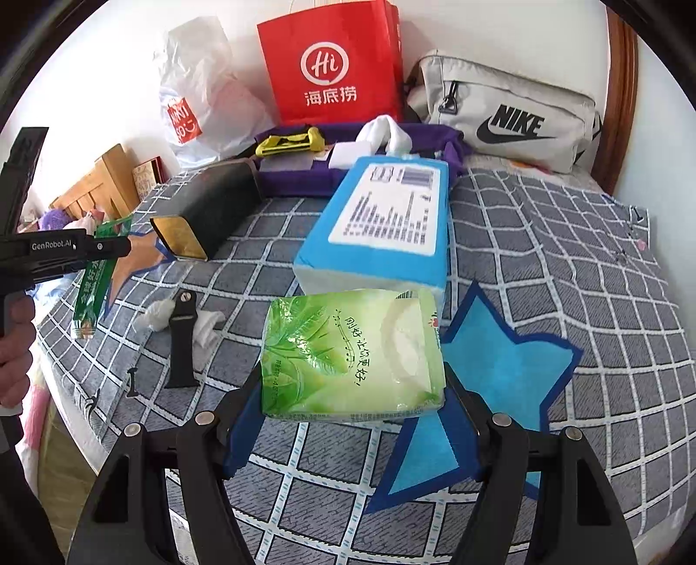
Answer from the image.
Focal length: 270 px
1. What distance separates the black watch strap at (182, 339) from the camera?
18.3 centimetres
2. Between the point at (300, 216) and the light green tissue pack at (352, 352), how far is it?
21.4 centimetres
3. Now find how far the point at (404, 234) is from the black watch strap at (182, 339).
18.5 centimetres
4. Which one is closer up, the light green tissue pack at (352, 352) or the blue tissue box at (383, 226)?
the light green tissue pack
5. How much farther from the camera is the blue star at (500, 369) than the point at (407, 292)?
3.2 centimetres
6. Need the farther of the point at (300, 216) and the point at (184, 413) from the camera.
the point at (300, 216)
